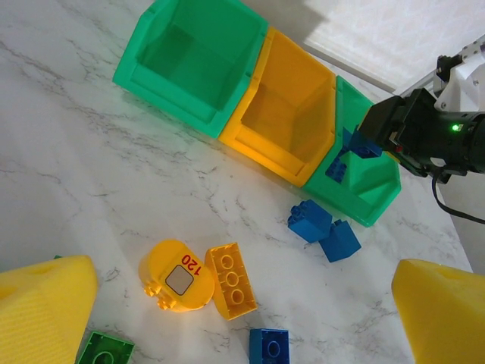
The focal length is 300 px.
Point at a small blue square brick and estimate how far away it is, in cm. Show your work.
Location: (342, 243)
Edge pixels: (323, 249), (353, 232)
Span in pixels = sqrt((353 - 323)^2 + (249 - 232)^2) = 34 px
Real span: about 4.2 cm
Depth = focal length * real span / span in pixels = 300 * 4.2 / 34 = 37.1 cm
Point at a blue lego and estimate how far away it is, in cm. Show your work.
Location: (268, 344)
Edge pixels: (249, 346), (289, 346)
Span in pixels = 289 - 249 = 40 px
Real span: about 3.6 cm
Depth = focal length * real span / span in pixels = 300 * 3.6 / 40 = 27.0 cm
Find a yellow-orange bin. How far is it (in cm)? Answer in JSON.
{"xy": [280, 125], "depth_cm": 43.5}
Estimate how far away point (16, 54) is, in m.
0.279
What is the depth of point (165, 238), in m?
0.279
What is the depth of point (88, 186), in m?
0.262
